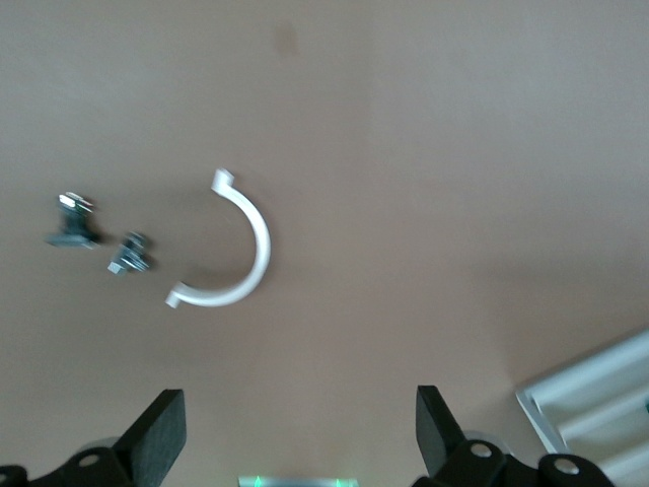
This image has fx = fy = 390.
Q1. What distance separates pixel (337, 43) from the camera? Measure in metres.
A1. 0.440 metres

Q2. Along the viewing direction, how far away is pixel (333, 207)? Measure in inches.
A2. 19.5 inches

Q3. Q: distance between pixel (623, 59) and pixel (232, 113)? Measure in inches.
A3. 17.7 inches

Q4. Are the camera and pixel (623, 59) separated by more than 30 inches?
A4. No

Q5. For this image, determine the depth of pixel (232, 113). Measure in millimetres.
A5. 464 millimetres

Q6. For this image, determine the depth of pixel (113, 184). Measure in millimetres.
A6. 492 millimetres

